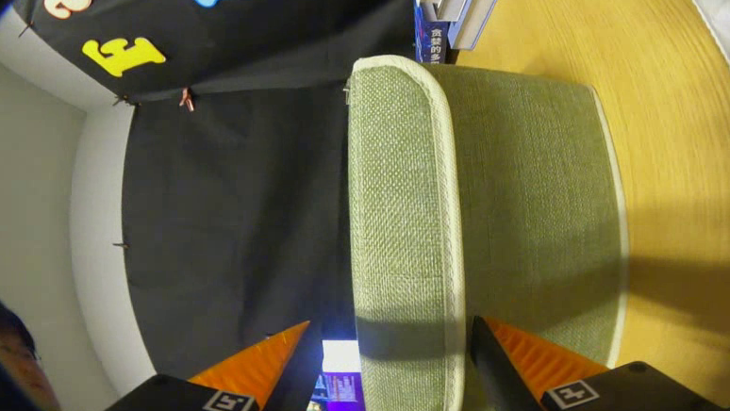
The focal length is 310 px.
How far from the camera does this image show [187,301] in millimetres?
1123

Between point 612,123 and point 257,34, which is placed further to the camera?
point 257,34

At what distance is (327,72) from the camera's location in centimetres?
111.2

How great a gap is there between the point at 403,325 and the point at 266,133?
118.3cm

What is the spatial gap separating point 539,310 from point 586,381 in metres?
0.09

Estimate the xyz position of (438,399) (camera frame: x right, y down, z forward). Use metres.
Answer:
(0.035, 0.117, 0.128)

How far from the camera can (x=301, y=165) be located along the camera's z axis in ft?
3.75

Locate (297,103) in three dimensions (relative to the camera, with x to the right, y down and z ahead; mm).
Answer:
(-279, -468, 1165)

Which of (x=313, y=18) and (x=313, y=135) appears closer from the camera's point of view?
(x=313, y=18)

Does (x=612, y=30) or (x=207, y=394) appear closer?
(x=207, y=394)

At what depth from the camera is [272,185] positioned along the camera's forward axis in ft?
3.77

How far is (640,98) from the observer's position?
12.6 centimetres

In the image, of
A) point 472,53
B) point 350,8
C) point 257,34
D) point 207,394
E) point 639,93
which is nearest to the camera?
point 207,394

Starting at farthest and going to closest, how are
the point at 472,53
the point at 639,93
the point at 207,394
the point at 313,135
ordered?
the point at 313,135 → the point at 472,53 → the point at 639,93 → the point at 207,394

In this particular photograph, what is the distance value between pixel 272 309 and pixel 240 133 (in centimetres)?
81.6

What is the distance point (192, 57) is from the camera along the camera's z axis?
953mm

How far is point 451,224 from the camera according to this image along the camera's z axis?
5.26 inches

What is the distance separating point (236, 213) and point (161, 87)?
82.8 centimetres

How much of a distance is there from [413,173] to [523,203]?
7.0cm

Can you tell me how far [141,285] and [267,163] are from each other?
3.051 feet

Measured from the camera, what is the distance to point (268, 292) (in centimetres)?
110.5

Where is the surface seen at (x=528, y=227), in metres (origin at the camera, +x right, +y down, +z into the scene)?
(0.091, 0.015, 0.155)

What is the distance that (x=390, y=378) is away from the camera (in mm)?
133
